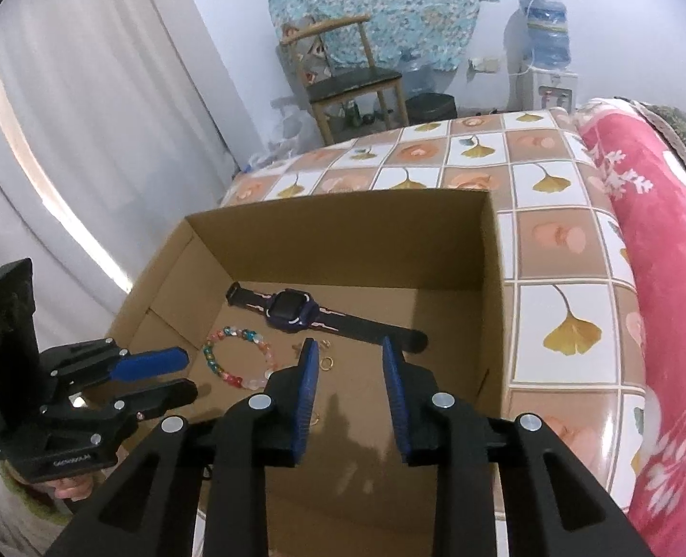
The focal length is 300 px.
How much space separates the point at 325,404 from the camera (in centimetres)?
22.5

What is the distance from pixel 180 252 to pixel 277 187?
244 millimetres

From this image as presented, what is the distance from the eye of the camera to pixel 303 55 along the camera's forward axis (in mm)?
1264

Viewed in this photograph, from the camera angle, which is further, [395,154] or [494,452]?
[395,154]

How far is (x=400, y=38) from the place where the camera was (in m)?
1.20

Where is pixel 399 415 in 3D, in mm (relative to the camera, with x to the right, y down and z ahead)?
(16, 39, 77)

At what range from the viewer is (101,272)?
0.98 meters

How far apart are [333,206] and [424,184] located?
199 mm

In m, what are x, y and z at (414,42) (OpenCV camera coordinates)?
(0.386, -1.279, 1.191)

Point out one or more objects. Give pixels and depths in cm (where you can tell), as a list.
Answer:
- watch [294,315]: 27.3 cm
- bracelet [239,358]
- tiled table [567,255]: 21.7 cm

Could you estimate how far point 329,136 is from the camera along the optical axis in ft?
3.69

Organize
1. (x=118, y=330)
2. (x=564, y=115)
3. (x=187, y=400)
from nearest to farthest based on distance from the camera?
1. (x=187, y=400)
2. (x=118, y=330)
3. (x=564, y=115)

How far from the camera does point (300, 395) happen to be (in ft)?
0.27

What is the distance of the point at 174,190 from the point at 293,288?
1.34 metres

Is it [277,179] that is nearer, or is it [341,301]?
[341,301]

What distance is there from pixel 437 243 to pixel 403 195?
0.05 metres

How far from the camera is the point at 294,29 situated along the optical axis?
3.763ft

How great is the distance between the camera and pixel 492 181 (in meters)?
0.32
